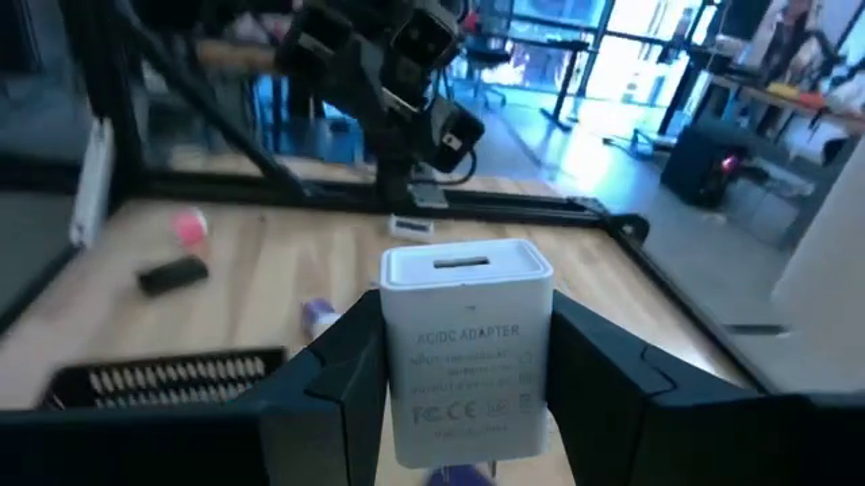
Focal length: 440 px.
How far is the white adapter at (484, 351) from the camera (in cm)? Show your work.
Real size ≈ 3.2 cm
Endpoints: (388, 359), (546, 346)
Apparent size = √((546 − 388)² + (359 − 346)²) = 159 px
Depth = focal length × real size ÷ apparent size = 440 × 3.2 ÷ 159 = 8.9 cm
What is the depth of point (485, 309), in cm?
8.7
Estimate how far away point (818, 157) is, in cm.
282.2
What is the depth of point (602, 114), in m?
4.610
